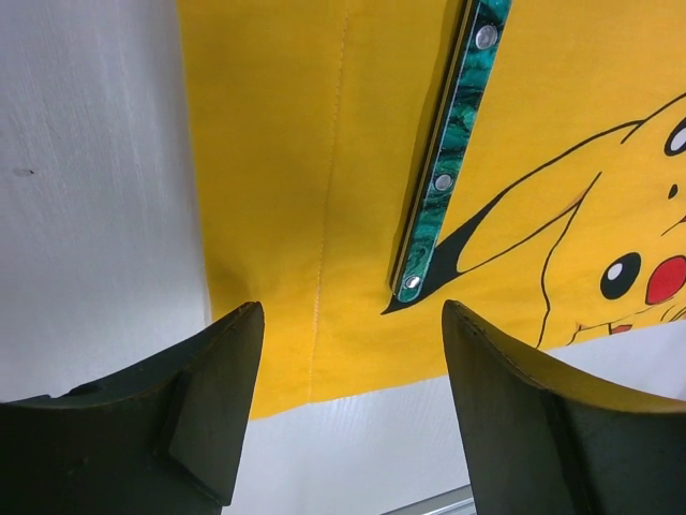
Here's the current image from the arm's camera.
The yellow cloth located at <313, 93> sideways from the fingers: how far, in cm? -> Should be 1.1 cm left.
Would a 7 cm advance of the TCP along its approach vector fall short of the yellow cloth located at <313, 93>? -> Nope
